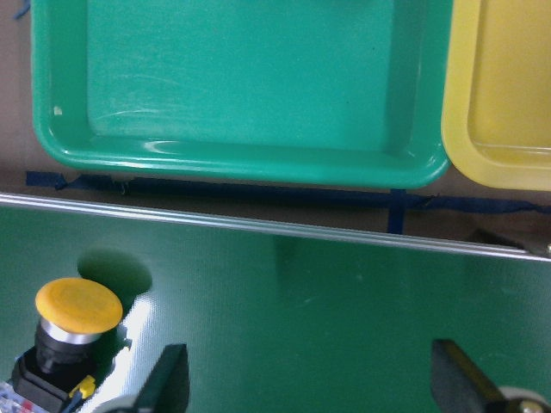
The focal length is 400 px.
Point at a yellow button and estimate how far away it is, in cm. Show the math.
Location: (81, 305)
Opposite edges: (78, 278), (78, 333)
Size in the image = 333 - 278 = 55 px
True size ≈ 2.7 cm
Depth = focal length · true size / size in the image = 400 · 2.7 / 55 = 19.6 cm
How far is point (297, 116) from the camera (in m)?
0.254
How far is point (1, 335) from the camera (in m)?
0.212
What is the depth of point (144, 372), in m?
0.210
